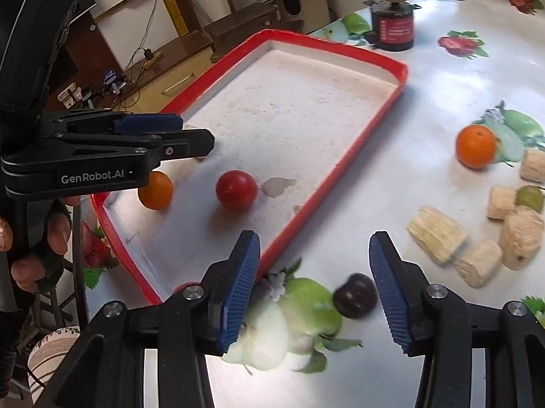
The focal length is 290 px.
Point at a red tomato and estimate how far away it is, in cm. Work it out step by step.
Position in the image: (236, 189)
Edge pixels: (217, 183), (255, 198)
Size in pixels = √((255 − 217)² + (198 − 183)²) = 41 px
Real size ≈ 3.2 cm
Distance from the camera = focal length × real size ÷ size in pixels = 290 × 3.2 ÷ 41 = 22.6 cm
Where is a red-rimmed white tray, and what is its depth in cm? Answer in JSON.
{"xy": [288, 105], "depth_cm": 29.2}
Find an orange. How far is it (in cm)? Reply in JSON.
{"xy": [473, 143], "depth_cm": 19.8}
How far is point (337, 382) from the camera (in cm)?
13.6
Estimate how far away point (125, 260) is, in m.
0.184
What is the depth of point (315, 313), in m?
0.168
